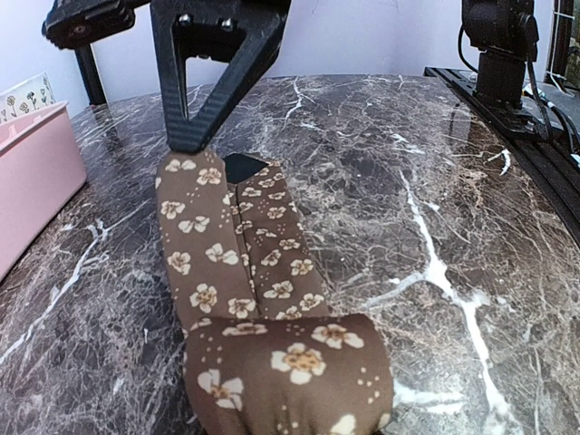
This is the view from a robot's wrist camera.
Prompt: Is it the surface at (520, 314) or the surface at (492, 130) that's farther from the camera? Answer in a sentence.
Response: Of the surface at (520, 314) and the surface at (492, 130), the more distant from the viewpoint is the surface at (492, 130).

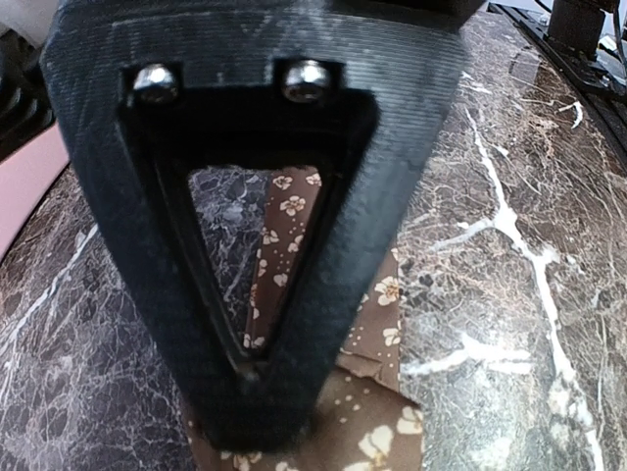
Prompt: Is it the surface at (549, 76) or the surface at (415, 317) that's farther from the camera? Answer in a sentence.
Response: Of the surface at (549, 76) and the surface at (415, 317), the more distant from the viewpoint is the surface at (549, 76).

